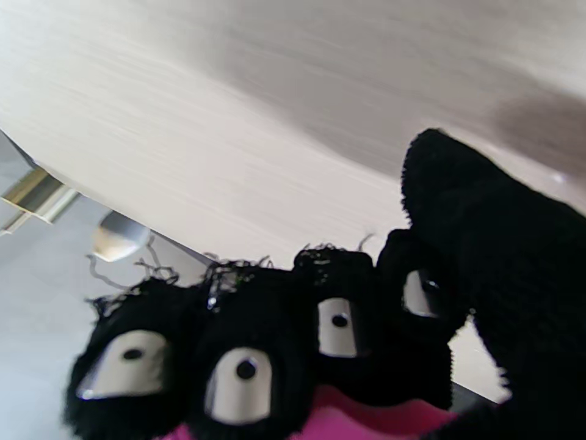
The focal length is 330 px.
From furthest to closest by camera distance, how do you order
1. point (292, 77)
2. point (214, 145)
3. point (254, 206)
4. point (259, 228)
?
point (259, 228)
point (254, 206)
point (214, 145)
point (292, 77)

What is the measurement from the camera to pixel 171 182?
26.5 centimetres

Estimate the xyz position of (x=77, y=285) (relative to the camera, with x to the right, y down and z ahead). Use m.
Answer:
(-0.274, 0.083, 0.441)

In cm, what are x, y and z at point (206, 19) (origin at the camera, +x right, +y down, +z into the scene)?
(-2.9, -6.7, 11.4)

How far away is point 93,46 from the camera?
15.9 cm

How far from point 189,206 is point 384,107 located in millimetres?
222

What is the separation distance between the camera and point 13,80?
24.4cm

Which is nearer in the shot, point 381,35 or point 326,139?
point 381,35

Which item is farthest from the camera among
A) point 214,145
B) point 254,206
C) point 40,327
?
point 40,327

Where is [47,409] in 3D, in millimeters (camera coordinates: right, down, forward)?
(-287, 221, 400)

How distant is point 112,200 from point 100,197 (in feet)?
0.085

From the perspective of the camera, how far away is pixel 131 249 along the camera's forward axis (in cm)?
47.1

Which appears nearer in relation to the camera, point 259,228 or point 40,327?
point 259,228

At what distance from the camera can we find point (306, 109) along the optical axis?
0.126m

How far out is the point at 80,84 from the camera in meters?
0.199

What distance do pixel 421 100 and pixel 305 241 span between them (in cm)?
14.9

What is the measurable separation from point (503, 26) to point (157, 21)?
0.114 m

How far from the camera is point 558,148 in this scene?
0.089 metres

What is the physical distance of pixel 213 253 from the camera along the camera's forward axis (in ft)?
1.326

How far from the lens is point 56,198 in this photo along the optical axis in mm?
456

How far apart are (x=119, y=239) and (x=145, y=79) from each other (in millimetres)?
358

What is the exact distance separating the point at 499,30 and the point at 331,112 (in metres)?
0.058
